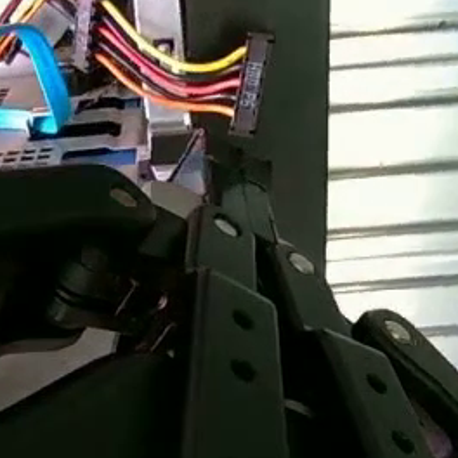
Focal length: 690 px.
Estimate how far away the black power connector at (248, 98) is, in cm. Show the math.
Actual size ≈ 2.4 cm
Edge pixels: (241, 136), (260, 34)
Size in the image = √((260 - 241)² + (136 - 34)²) = 104 px
Distance from the camera = focal length · actual size / size in the image = 690 · 2.4 / 104 = 15.9 cm
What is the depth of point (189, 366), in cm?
8.2
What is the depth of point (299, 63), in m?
0.179
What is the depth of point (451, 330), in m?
0.449
